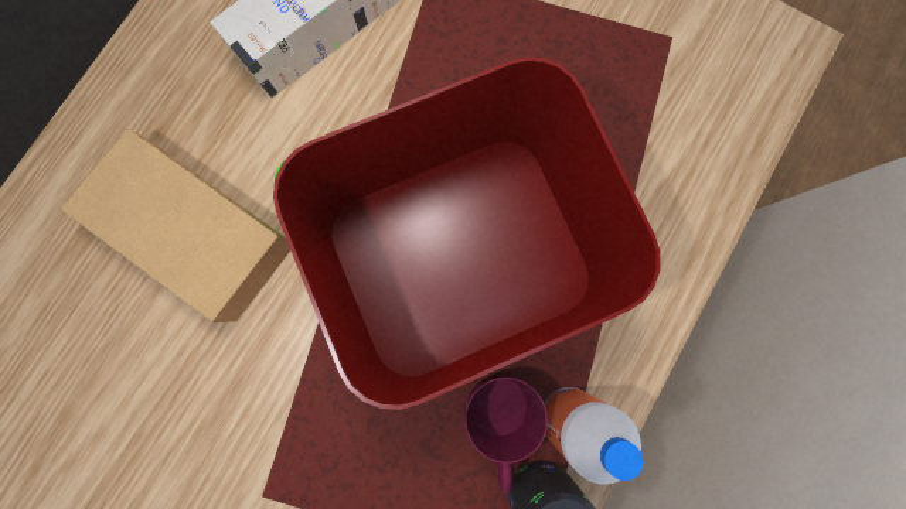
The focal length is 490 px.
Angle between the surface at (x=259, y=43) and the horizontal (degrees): 0
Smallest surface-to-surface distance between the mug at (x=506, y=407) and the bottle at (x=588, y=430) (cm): 0.8
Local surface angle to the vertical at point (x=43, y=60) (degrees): 0
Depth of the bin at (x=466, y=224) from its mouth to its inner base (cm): 18.7
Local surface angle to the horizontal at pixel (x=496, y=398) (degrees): 0
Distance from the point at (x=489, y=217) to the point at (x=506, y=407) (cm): 21.9
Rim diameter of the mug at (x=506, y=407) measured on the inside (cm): 7.8
